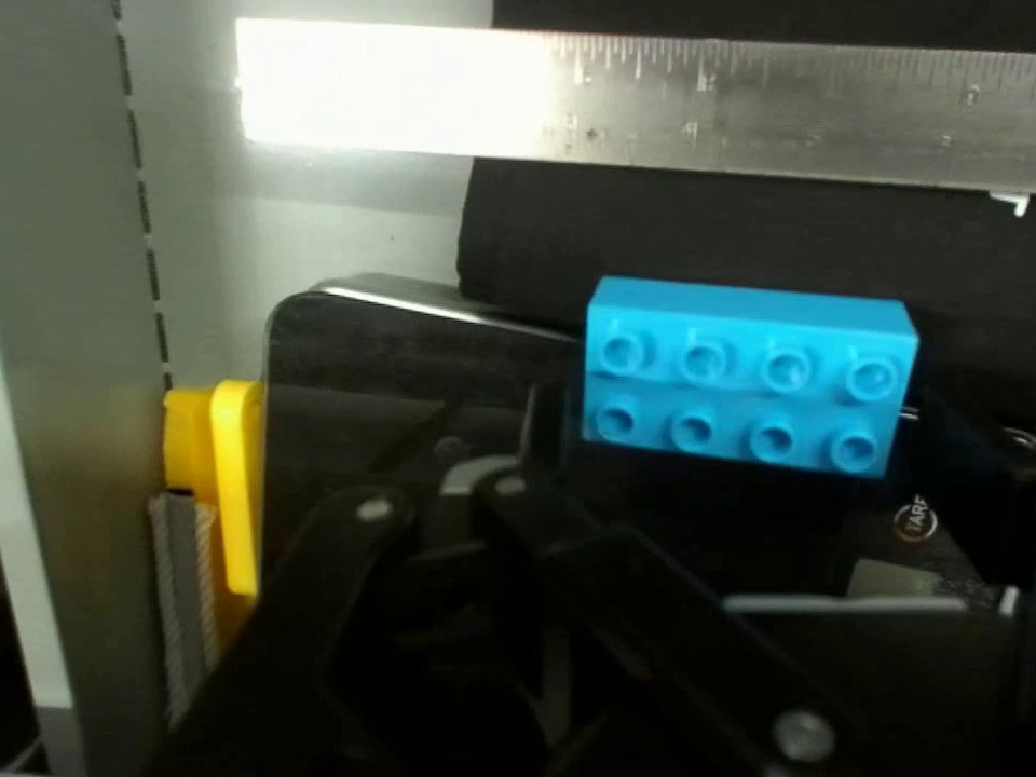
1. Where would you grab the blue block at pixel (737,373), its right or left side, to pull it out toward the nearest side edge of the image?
right
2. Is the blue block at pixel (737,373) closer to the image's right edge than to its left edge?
yes
